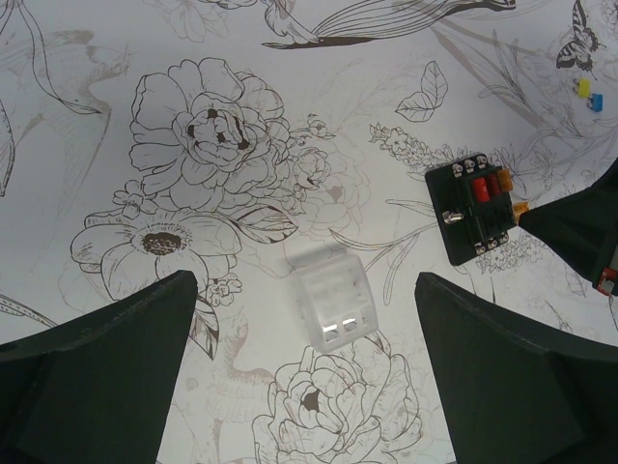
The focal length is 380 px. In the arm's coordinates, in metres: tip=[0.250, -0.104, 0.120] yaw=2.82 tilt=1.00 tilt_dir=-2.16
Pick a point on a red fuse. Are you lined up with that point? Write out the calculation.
Red fuse: at (479, 186)
Going straight down, the gripper lands at: (236, 270)
Offset right in the image ≈ 0.196 m
Offset up in the image ≈ 0.067 m
Image right, in the arm's axes = (cos(yaw), sin(yaw)) = (cos(2.82), sin(2.82)) = (-0.949, 0.316)
Image up, in the arm's axes = (-sin(yaw), cos(yaw)) = (-0.316, -0.949)
Move = offset right × image right + offset up × image up = 0.196 × (-0.949, 0.316) + 0.067 × (-0.316, -0.949) = (-0.207, -0.002) m
Goal = tip + move = (0.250, -0.104) + (-0.207, -0.002) = (0.043, -0.106) m
Distance to move = √((-0.207)² + (-0.002)²) = 0.207 m
Lined up (within 0.02 m)? 0.207 ≥ 0.02, so no
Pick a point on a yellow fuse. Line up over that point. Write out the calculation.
Yellow fuse: at (505, 181)
Going straight down, the gripper lands at: (236, 270)
Offset right in the image ≈ 0.221 m
Offset up in the image ≈ 0.073 m
Image right, in the arm's axes = (cos(yaw), sin(yaw)) = (cos(2.82), sin(2.82)) = (-0.949, 0.316)
Image up, in the arm's axes = (-sin(yaw), cos(yaw)) = (-0.316, -0.949)
Move = offset right × image right + offset up × image up = 0.221 × (-0.949, 0.316) + 0.073 × (-0.316, -0.949) = (-0.233, 0.001) m
Goal = tip + move = (0.250, -0.104) + (-0.233, 0.001) = (0.017, -0.103) m
Distance to move = √((-0.233)² + 0.001²) = 0.233 m
Lined up before moving (within 0.02 m)? 0.233 ≥ 0.02, so no
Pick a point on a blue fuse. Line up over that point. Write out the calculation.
Blue fuse: at (595, 101)
Going straight down, the gripper lands at: (236, 270)
Offset right in the image ≈ 0.391 m
Offset up in the image ≈ 0.179 m
Image right, in the arm's axes = (cos(yaw), sin(yaw)) = (cos(2.82), sin(2.82)) = (-0.949, 0.316)
Image up, in the arm's axes = (-sin(yaw), cos(yaw)) = (-0.316, -0.949)
Move = offset right × image right + offset up × image up = 0.391 × (-0.949, 0.316) + 0.179 × (-0.316, -0.949) = (-0.428, -0.046) m
Goal = tip + move = (0.250, -0.104) + (-0.428, -0.046) = (-0.178, -0.150) m
Distance to move = √((-0.428)² + (-0.046)²) = 0.430 m
Lined up before moving (within 0.02 m)? 0.430 ≥ 0.02, so no
